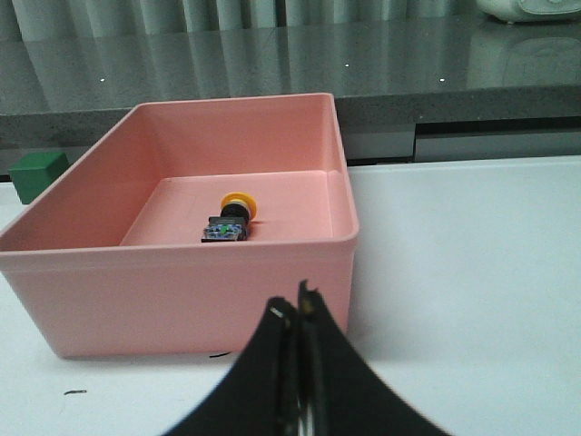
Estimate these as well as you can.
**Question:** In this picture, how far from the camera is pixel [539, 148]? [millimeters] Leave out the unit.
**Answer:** 579

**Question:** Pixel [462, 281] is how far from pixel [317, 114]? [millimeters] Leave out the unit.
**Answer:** 263

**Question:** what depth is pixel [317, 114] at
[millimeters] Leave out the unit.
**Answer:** 544

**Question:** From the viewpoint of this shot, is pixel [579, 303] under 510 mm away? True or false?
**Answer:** true

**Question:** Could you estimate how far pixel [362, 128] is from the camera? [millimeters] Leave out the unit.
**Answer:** 573

